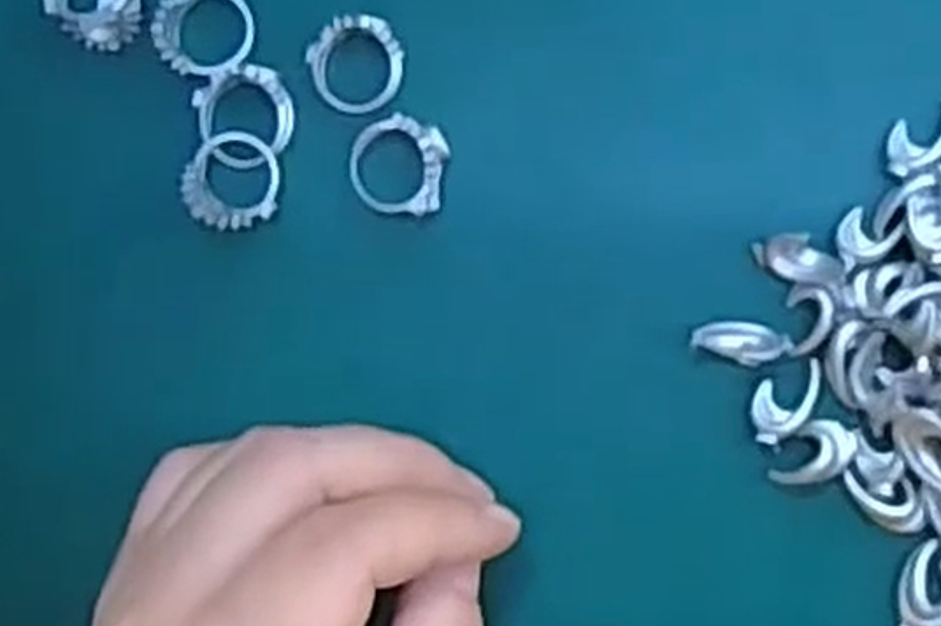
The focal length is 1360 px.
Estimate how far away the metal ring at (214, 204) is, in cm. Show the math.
Edges: (180, 180), (281, 180)
True size ≈ 2.3 cm
Apparent size = 281 - 180 = 101 px
Depth = focal length · true size / apparent size = 1360 · 2.3 / 101 = 31.0 cm
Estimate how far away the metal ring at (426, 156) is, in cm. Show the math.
Edges: (397, 112), (397, 216)
True size ≈ 2.3 cm
Apparent size = 216 - 112 = 104 px
Depth = focal length · true size / apparent size = 1360 · 2.3 / 104 = 30.1 cm
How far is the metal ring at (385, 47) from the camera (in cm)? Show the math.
Edges: (354, 14), (354, 116)
True size ≈ 2.3 cm
Apparent size = 116 - 14 = 102 px
Depth = focal length · true size / apparent size = 1360 · 2.3 / 102 = 30.7 cm
